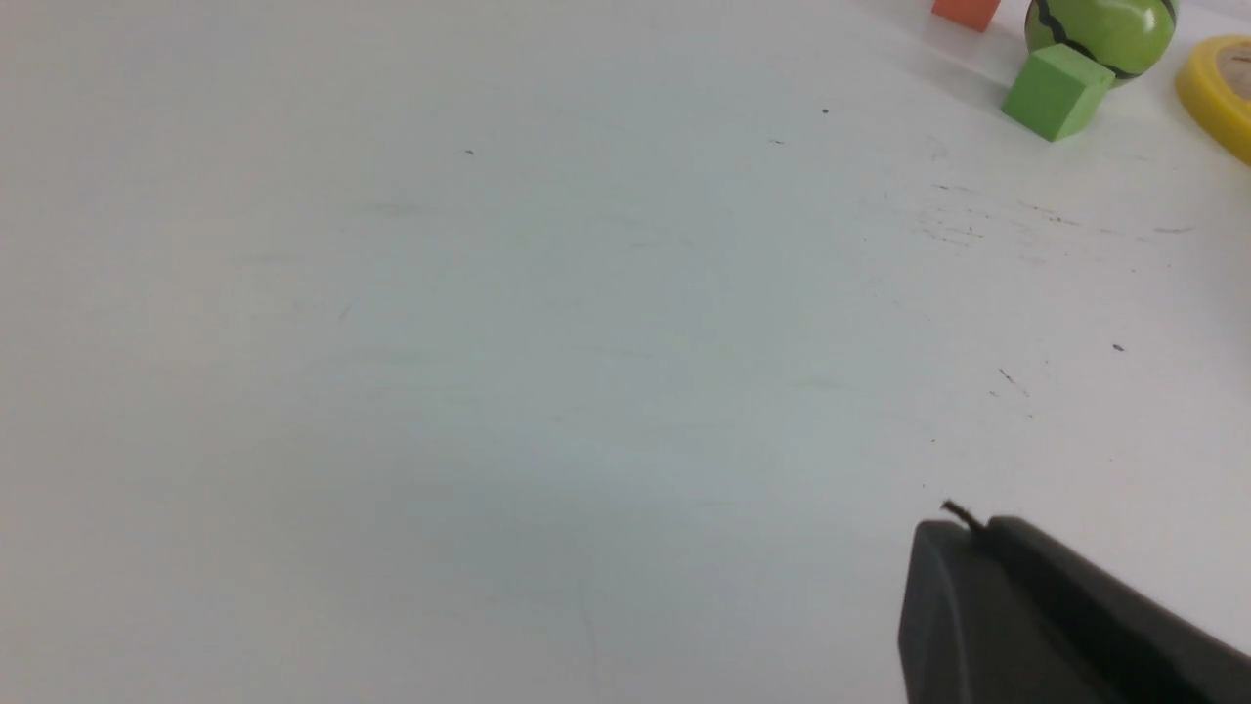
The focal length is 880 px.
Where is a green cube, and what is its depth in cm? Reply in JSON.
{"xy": [1056, 91], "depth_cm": 45.3}
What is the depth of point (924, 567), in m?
0.109
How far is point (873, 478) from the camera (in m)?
0.270
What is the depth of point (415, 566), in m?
0.219
